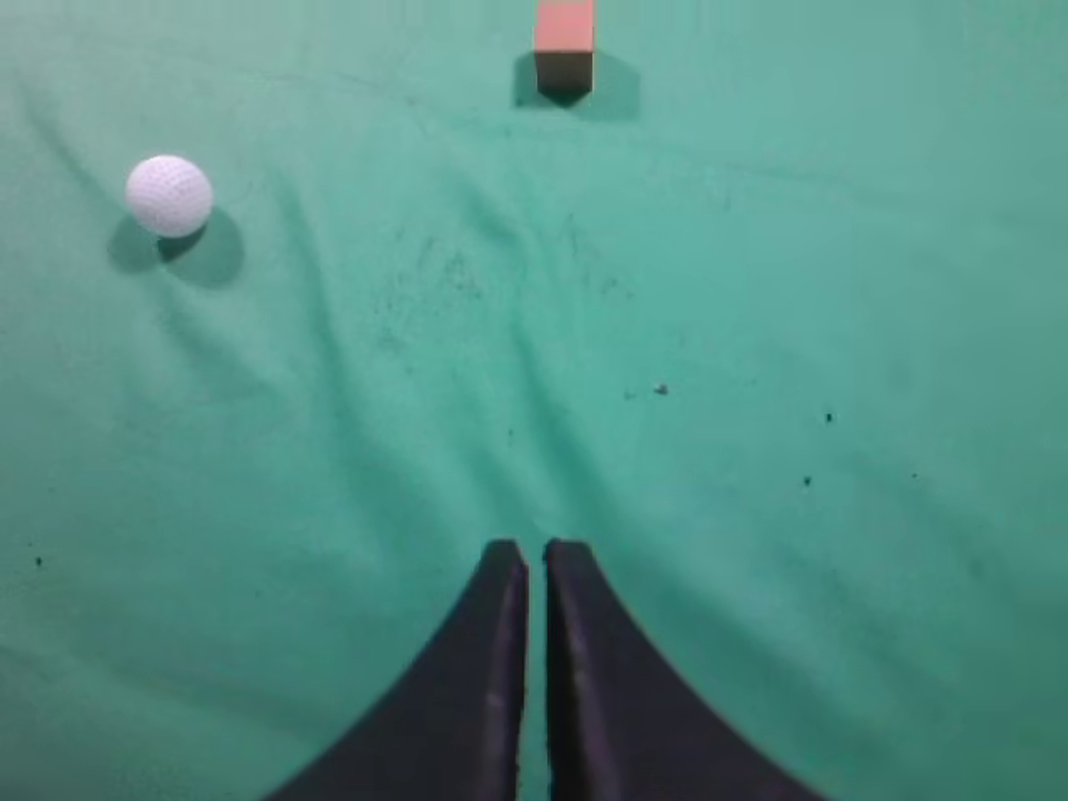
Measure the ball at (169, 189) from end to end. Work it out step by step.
True size ≈ 4.0 cm
Edges: (169, 156), (169, 237)
Size in the image = 237 - 156 = 81 px
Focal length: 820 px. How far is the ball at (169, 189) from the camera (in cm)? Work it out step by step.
Depth = focal length · true size / size in the image = 820 · 4.0 / 81 = 40.5 cm
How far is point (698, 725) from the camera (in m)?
0.073
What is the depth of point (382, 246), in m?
0.422
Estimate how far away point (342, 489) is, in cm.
37.7
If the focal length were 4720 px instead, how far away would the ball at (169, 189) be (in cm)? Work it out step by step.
Depth = focal length · true size / size in the image = 4720 · 4.0 / 81 = 233.1 cm
